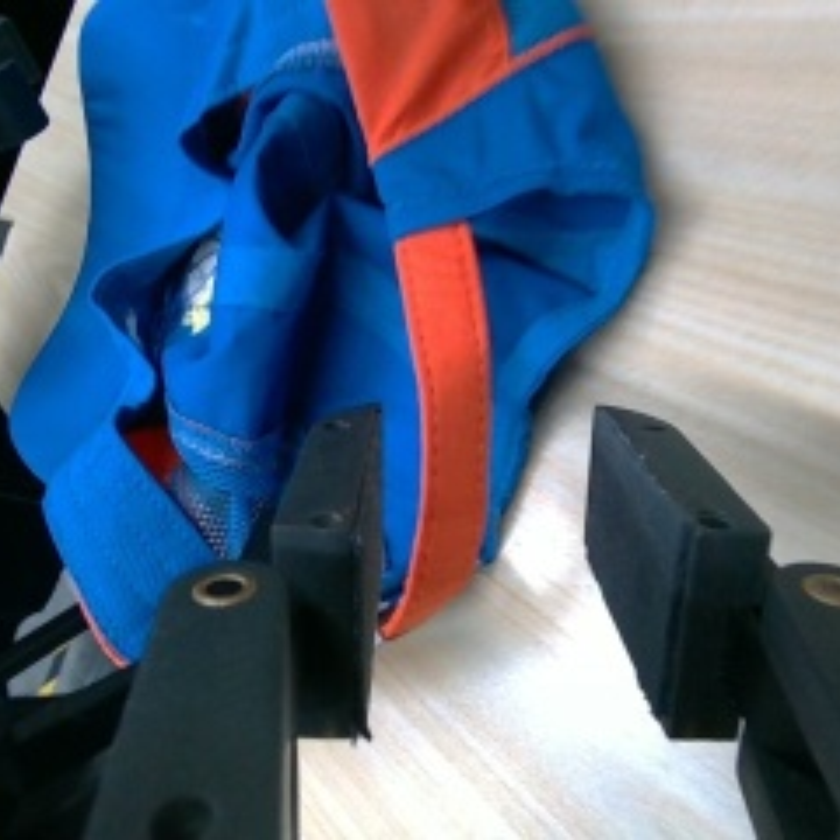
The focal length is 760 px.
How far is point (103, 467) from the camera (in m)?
0.185
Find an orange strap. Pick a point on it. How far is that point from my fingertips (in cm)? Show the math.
Where the fingertips would meet: at (482, 463), depth ≈ 11.2 cm
Orange strap: at (435, 253), depth ≈ 13.9 cm
Forward = object depth − fingertip depth = 13.9 − 11.2 = 2.7 cm
Right of the fingertips ≈ -0.6 cm
Down from the fingertips ≈ -3.7 cm
Straight-line distance = √(forward² + right² + down²) = √(2.7² + (-0.6)² + (-3.7)²) = 4.6 cm
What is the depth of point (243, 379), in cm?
16.0
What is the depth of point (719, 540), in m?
0.069
